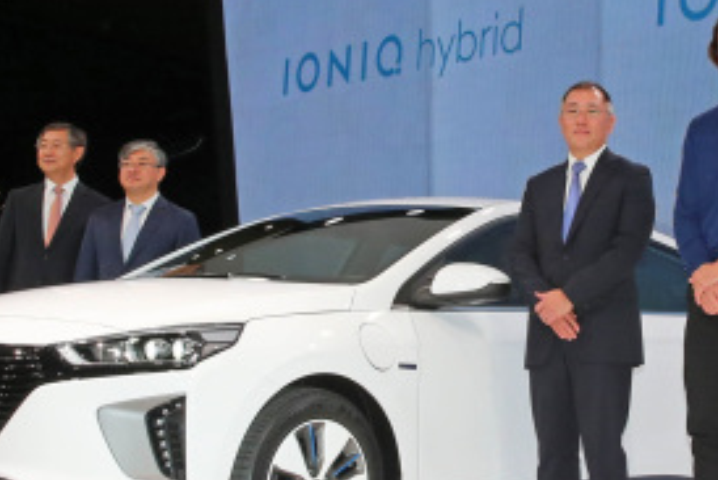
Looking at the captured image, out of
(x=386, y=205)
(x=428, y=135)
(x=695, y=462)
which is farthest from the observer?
(x=428, y=135)

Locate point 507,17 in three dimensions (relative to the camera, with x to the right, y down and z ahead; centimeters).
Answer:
(77, -116, 947)

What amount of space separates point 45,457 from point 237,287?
83cm

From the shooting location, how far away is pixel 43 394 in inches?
205

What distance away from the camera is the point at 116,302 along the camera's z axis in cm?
549

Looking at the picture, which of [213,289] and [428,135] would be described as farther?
[428,135]

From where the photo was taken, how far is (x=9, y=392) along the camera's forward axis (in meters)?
5.32

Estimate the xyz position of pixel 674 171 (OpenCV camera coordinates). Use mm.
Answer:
(1457, -316, 8334)

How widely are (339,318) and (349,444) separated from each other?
14.9 inches

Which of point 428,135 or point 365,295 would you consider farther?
point 428,135

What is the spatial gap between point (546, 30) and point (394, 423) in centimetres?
411

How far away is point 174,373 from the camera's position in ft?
16.9

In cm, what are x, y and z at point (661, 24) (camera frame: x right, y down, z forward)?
(142, -101, 851)

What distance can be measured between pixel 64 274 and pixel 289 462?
7.31 feet

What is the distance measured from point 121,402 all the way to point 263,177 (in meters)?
6.35

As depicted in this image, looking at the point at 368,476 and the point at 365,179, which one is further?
the point at 365,179

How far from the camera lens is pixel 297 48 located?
11170 mm

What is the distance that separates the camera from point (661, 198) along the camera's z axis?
840cm

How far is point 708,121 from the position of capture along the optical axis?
529 cm

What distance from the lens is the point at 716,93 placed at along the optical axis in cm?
820

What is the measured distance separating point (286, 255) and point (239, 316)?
2.89 feet

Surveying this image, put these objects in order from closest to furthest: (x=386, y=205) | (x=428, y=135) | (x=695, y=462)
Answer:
(x=695, y=462)
(x=386, y=205)
(x=428, y=135)

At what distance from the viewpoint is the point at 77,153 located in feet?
24.1
